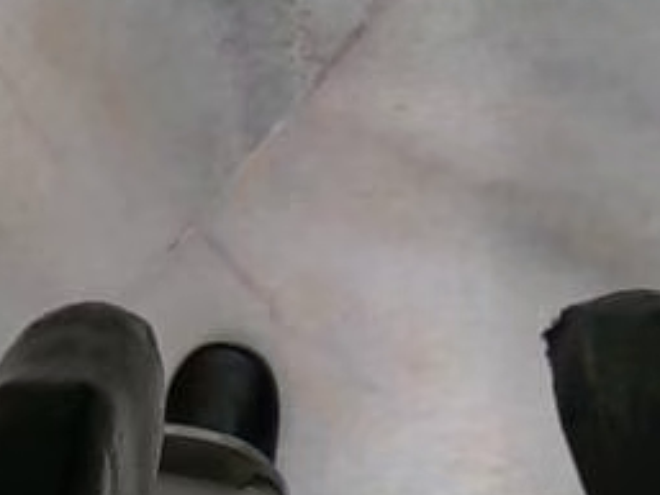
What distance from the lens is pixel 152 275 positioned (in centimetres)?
62.8

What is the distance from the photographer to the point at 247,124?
0.63 metres

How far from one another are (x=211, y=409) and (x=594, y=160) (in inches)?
10.49

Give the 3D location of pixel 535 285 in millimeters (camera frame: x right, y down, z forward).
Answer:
(119, 22, 629)

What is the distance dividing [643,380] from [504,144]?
1.820ft

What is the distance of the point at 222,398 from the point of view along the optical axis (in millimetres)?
599

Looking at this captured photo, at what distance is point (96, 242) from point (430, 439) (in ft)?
0.76

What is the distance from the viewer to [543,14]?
0.63 meters

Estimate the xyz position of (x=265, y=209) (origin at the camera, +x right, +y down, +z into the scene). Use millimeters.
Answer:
(-40, -24, 629)

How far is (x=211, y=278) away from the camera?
628 millimetres

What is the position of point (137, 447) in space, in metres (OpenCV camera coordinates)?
(-0.017, 0.017, 0.088)

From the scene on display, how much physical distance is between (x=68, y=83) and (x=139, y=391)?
0.57m

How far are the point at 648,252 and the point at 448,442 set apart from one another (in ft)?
0.53

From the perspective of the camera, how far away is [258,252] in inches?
24.76

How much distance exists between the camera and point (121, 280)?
62.8 cm

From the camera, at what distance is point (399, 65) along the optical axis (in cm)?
63.1

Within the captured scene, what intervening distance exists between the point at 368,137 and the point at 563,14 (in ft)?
0.44

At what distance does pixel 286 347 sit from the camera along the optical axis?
2.061ft
